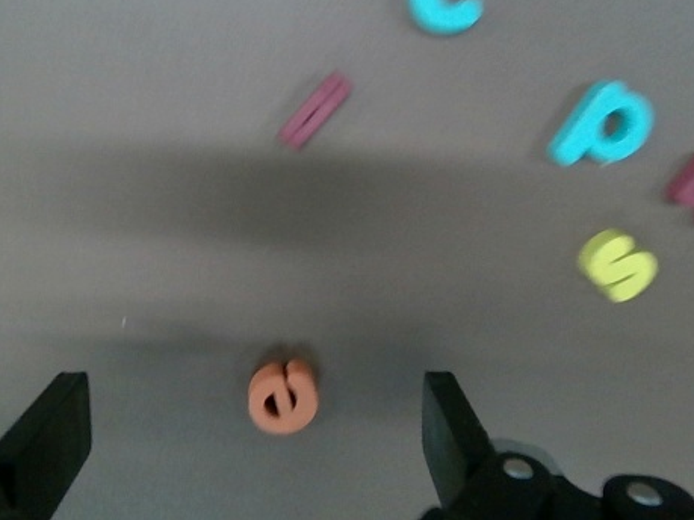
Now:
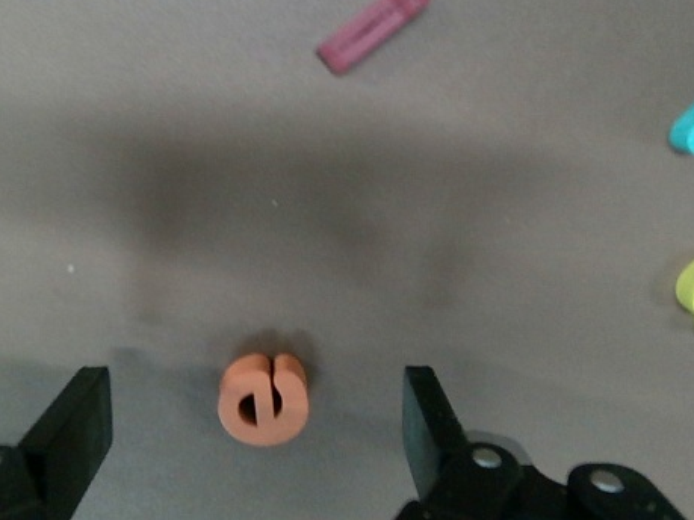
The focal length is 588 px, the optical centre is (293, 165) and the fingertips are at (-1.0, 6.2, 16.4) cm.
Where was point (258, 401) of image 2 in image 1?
[278, 398]
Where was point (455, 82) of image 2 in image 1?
[382, 140]
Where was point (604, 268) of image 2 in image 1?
[519, 256]
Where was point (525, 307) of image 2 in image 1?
[468, 296]
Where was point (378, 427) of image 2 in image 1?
[375, 406]
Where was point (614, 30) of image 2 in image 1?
[489, 86]
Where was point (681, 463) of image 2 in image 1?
[610, 402]
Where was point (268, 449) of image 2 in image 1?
[290, 436]
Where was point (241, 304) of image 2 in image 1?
[256, 320]
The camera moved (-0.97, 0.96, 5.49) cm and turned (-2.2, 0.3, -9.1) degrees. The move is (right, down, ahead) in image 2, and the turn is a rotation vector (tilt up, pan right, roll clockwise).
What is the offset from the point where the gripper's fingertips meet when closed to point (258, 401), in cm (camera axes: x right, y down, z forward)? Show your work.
In image 1: (278, 398)
Lens distortion: small
Without the rotation = (278, 398) rotated by (2.2, -0.3, 9.1) degrees = (241, 367)
Disparity in y = 367 - 401 = -34 px
Pixels from centre = 367 - 165 = 202 px
Depth = (focal length * move down - pixels from centre * move ahead) / disparity = (588 * 0.96 - 202 * 5.49) / (-34) = (564.48 - 1108.98) / (-34) = -544.5 / (-34) = 16.0 cm
Right of the camera = (x - centre x) * depth / focal length = (258 - 293) * 16.0 / 588 = -1.0 cm
Down from the camera = (y - centre y) * depth / focal length = (401 - 165) * 16.0 / 588 = 6.4 cm
From the fingertips = (right, down, depth) - fingertips = (-1.0, 6.4, 16.0) - (-1.0, 6.2, 16.4) = (0.0, 0.2, -0.4) cm
Would the fingertips close on that exact spot? yes
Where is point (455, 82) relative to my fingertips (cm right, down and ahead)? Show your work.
In image 1: (382, 140)
Lens distortion: small
Without the rotation = (382, 140) rotated by (2.2, -0.3, 9.1) degrees = (384, 132)
Disparity in x = 384 - 455 = -71 px
Pixels from centre = 384 - 293 = 91 px
Depth = (focal length * move right - pixels from centre * move ahead) / disparity = (588 * (-0.97) - 91 * 5.49) / (-71) = (-570.36 - 499.59) / (-71) = -1069.95 / (-71) = 15.1 cm
Right of the camera = (x - centre x) * depth / focal length = (455 - 293) * 15.1 / 588 = 4.2 cm
Down from the camera = (y - centre y) * depth / focal length = (82 - 165) * 15.1 / 588 = -2.1 cm
From the fingertips = (right, down, depth) - fingertips = (4.2, -2.1, 15.1) - (-1.0, 6.2, 16.4) = (5.2, -8.3, -1.3) cm
Would the fingertips close on that exact spot? no
